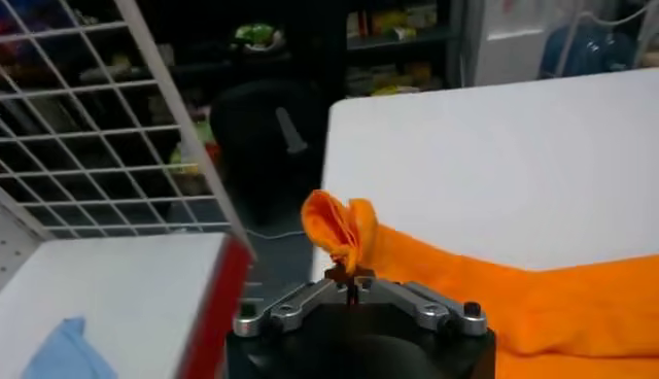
Query: distance camera the point at (462, 265)
In cm, please. Number only.
Result: 29
Query: Is the point at (552, 46) or is the blue cloth near (60, 350) the farther one from the camera?
Result: point at (552, 46)
Query: Tell me the distance between the camera and the point at (588, 27). In cm, please. Number only.
Result: 158
Query: is the point at (199, 284) more distant from the lens than the point at (521, 76)
Result: no
Query: Distance, the blue cloth near (60, 350) to the point at (199, 284)? In cm, please. Number only.
Result: 15
Query: Would you say the point at (459, 78) sits under 300 centimeters away from the camera?
Result: yes
Query: How far would I have to move to get from the point at (462, 265) to the point at (521, 76) in a straight line? In cm, please. Number only.
Result: 165
